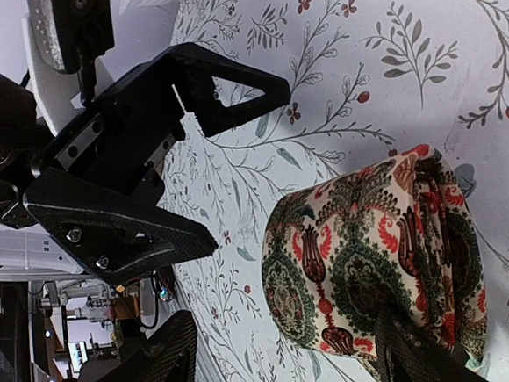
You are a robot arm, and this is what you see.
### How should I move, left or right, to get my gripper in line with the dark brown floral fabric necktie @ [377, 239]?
Right.

